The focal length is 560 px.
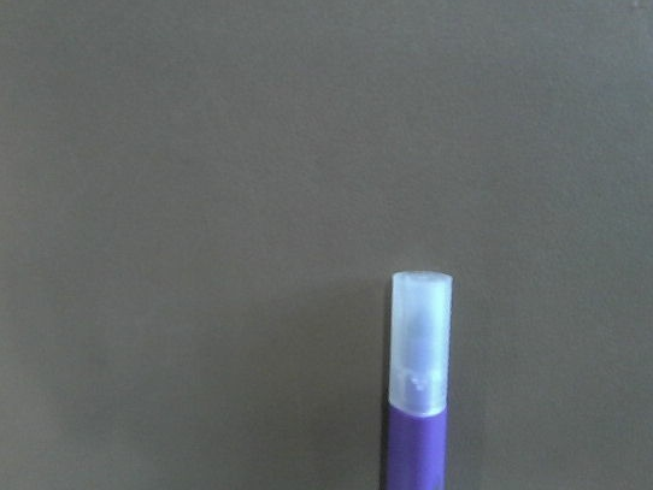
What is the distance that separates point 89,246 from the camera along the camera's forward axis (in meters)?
0.157

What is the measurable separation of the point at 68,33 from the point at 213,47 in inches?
1.56

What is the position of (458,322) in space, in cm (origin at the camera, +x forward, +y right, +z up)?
(15.8, 3.7, -2.2)

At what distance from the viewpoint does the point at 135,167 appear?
6.06 inches

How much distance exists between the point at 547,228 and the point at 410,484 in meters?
0.079

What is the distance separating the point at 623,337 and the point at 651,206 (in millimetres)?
38

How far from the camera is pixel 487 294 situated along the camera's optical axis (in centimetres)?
15.7

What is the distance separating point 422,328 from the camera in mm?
148

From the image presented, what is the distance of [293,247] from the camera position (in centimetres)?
15.6

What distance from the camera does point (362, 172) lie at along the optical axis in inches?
6.02

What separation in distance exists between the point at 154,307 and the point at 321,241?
5.1 centimetres

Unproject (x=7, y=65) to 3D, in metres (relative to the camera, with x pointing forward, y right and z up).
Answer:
(0.150, -0.087, 0.049)

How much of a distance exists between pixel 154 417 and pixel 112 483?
25 millimetres

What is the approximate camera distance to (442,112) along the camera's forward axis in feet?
0.493

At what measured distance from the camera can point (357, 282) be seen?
15.7 cm

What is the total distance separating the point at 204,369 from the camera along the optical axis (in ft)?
0.530

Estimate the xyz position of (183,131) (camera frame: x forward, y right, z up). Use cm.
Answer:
(15.2, -3.9, 3.1)

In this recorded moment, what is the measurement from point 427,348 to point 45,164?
11.6 cm
